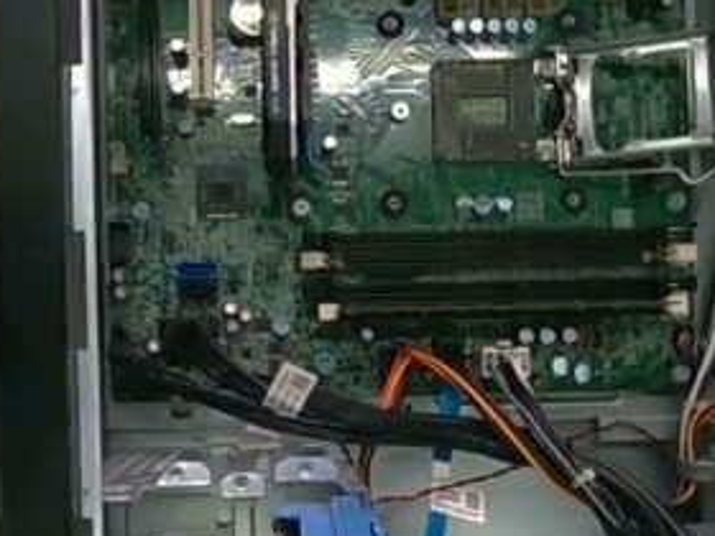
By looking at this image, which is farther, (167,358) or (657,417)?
(657,417)

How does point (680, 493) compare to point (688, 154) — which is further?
point (688, 154)

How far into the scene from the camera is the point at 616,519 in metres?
0.369

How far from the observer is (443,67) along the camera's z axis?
439 mm

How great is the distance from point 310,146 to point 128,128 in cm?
7.6

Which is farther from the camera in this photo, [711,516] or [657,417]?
[657,417]

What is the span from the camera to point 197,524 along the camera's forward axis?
0.428 m

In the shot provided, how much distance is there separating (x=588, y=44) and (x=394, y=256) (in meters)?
0.120

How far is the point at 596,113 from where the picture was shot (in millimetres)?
441

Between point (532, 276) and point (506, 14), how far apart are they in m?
0.112

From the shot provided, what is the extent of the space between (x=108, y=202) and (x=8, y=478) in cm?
18.4

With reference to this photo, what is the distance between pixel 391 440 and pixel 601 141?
0.162 metres

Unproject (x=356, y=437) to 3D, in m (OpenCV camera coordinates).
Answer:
(-0.001, 0.062, 0.367)

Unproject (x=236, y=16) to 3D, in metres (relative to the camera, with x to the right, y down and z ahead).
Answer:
(-0.051, -0.104, 0.431)

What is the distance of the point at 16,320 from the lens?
0.260 meters

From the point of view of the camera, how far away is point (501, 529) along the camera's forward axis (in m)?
0.445

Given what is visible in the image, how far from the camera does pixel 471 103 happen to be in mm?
438

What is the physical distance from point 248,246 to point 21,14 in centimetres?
17.4

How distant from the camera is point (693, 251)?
0.422 meters

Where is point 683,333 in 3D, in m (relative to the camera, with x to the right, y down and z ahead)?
(0.136, 0.028, 0.436)

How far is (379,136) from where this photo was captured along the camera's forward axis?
1.426 feet
